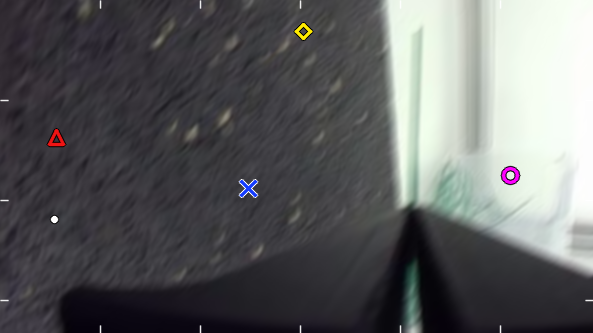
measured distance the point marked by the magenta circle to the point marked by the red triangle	557 mm
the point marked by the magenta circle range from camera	586 mm
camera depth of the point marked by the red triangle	145 mm
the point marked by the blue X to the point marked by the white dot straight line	111 mm
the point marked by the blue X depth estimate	244 mm
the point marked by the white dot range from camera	148 mm
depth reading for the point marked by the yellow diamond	265 mm
